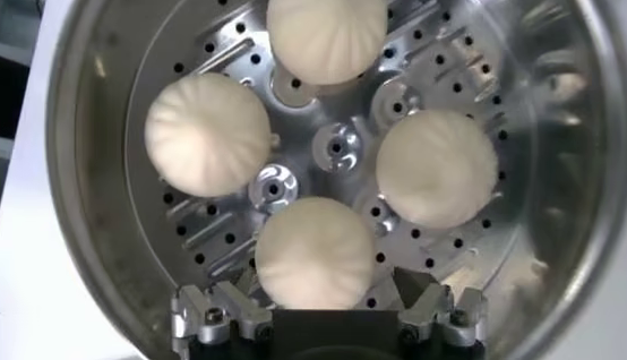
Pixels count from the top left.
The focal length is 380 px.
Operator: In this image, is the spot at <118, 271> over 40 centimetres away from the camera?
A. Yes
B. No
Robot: B
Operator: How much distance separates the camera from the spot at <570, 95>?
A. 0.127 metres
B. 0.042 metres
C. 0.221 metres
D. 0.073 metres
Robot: C
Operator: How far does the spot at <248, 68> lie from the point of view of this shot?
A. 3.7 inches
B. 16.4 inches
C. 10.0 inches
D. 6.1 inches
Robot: C
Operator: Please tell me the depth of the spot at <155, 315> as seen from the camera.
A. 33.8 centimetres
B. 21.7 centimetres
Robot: B
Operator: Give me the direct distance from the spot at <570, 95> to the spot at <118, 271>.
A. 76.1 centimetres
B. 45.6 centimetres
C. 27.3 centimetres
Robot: C
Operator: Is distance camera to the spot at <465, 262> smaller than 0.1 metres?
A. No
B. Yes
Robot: A
